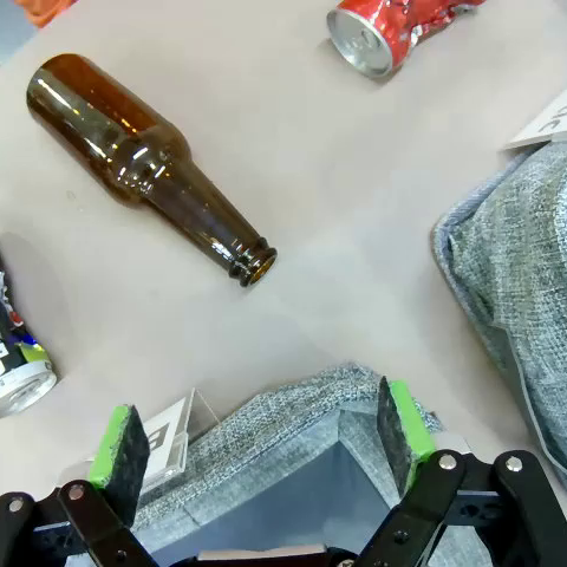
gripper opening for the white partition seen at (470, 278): No white partition in this image
